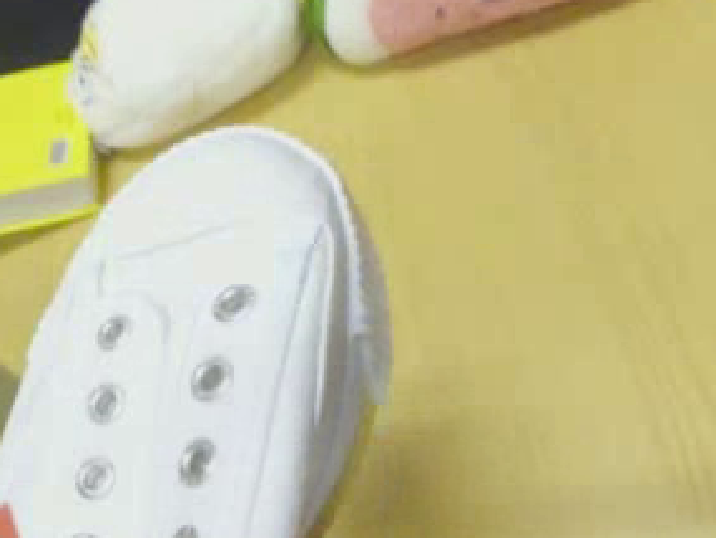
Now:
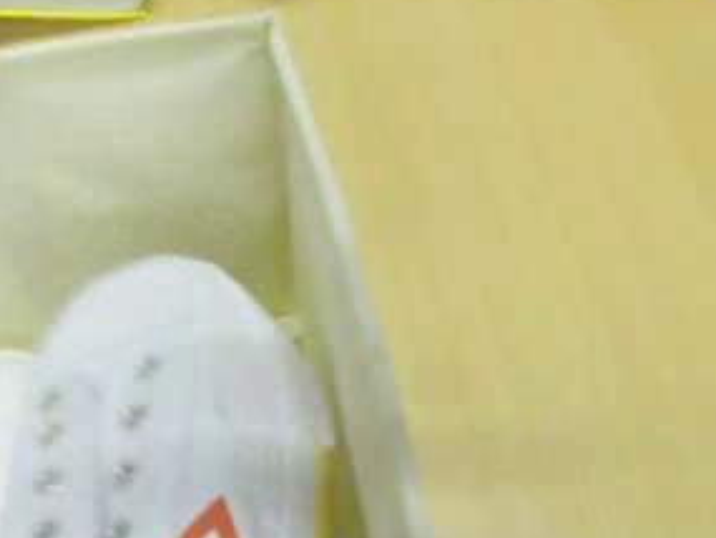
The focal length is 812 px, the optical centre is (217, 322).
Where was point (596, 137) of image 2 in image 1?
[484, 247]
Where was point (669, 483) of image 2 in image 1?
out of view
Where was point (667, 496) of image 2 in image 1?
out of view
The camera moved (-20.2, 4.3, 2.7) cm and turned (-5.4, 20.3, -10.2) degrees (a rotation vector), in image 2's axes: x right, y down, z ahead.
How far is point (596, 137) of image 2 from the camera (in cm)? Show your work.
Same point in image 1: (484, 247)
Lens distortion: too large to triangulate
Depth ≈ 38.7 cm
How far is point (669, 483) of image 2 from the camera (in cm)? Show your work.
Same point in image 1: out of view, so can't triangulate
Depth ≈ 28.3 cm
